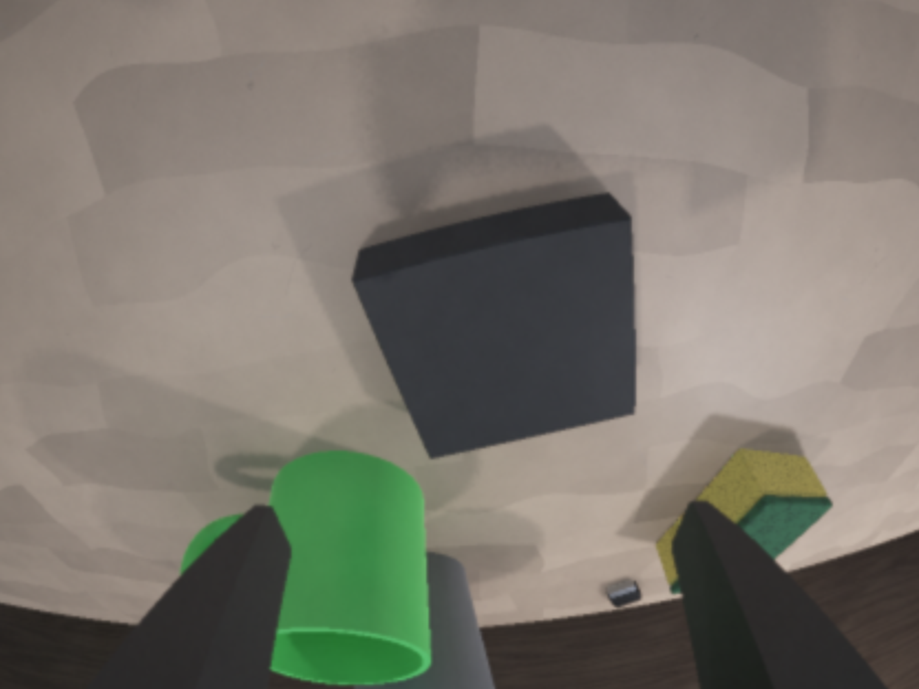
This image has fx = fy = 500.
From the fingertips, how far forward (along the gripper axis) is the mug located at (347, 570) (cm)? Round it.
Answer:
4 cm.
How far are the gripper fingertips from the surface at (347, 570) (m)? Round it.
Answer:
0.10 m.
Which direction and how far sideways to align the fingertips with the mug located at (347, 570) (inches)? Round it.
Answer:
Left 2 in.
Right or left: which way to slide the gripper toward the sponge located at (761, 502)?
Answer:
Right.
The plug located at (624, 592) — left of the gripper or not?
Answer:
No.
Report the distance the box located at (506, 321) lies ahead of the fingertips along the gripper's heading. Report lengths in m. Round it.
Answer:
0.07 m.
